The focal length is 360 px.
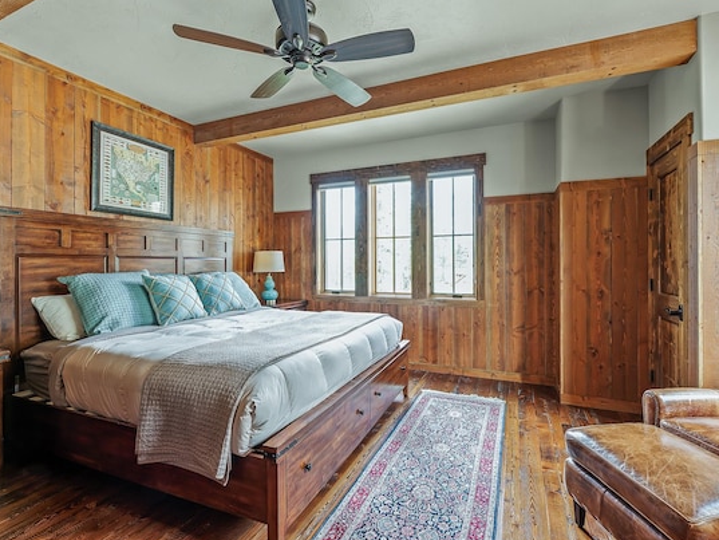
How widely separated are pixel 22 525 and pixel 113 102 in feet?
10.0

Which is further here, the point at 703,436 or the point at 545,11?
the point at 545,11

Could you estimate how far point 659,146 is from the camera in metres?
2.62

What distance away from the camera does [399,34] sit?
183 centimetres

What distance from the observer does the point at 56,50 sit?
2572mm

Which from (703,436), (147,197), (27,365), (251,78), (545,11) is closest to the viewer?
(703,436)

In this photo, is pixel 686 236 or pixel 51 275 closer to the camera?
pixel 686 236

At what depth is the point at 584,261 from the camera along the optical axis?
3159 mm

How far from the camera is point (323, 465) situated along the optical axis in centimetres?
194

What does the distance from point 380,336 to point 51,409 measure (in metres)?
2.08

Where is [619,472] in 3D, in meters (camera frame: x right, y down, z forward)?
(1.03, 0.80, 1.38)

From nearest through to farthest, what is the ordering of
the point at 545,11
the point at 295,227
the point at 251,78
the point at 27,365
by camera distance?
the point at 545,11 < the point at 27,365 < the point at 251,78 < the point at 295,227

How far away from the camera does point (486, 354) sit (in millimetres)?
3923

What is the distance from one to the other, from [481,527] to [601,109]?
332 centimetres

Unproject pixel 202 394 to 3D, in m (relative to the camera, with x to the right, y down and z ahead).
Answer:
(-0.68, 0.55, 1.63)

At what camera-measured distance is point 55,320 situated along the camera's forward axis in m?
2.51

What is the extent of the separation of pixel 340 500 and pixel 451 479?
66 cm

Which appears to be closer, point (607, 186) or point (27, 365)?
point (27, 365)

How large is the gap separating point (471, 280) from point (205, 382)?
10.4ft

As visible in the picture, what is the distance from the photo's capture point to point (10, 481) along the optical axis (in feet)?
7.21

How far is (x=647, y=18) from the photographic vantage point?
2.06 meters

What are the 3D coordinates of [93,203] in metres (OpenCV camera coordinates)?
(-2.19, -0.56, 3.07)

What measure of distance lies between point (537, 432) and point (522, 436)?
0.15m
